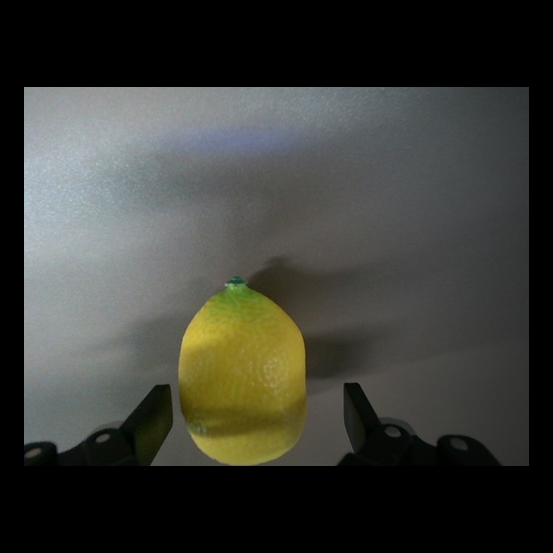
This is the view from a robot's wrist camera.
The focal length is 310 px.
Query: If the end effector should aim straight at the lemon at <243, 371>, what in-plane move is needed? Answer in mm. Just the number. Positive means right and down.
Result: (-4, -24)
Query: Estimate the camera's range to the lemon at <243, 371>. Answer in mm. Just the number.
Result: 128
